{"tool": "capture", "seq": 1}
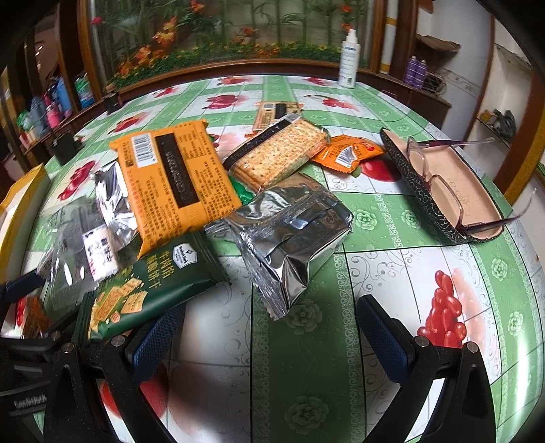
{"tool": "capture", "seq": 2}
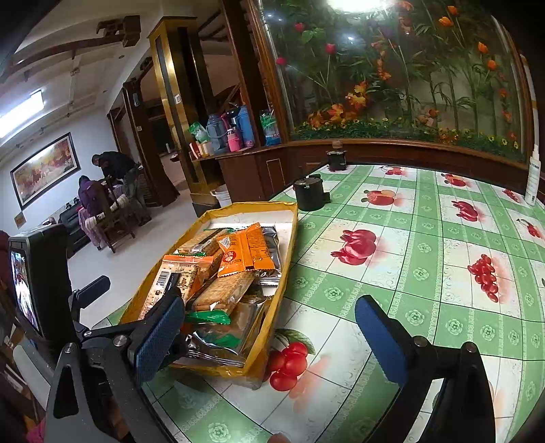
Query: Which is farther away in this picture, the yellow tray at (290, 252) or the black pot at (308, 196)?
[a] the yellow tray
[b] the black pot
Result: [b] the black pot
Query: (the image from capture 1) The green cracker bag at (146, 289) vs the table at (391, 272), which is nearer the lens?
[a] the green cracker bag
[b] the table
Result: [a] the green cracker bag
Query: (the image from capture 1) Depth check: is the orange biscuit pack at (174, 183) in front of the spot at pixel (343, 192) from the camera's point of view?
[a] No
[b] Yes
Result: [b] Yes
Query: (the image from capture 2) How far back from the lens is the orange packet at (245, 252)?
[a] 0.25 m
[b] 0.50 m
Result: [a] 0.25 m
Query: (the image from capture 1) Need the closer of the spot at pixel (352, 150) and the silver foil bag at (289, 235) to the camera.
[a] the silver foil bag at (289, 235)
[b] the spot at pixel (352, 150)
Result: [a] the silver foil bag at (289, 235)
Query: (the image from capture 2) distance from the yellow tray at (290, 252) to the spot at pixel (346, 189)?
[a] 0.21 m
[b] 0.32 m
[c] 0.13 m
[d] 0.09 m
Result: [b] 0.32 m
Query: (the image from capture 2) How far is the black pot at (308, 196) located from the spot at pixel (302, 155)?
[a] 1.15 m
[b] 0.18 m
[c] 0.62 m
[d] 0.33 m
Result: [a] 1.15 m
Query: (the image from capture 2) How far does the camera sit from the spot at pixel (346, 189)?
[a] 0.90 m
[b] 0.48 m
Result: [b] 0.48 m
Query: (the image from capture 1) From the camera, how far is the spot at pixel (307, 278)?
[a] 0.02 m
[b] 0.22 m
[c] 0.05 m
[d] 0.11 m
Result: [d] 0.11 m
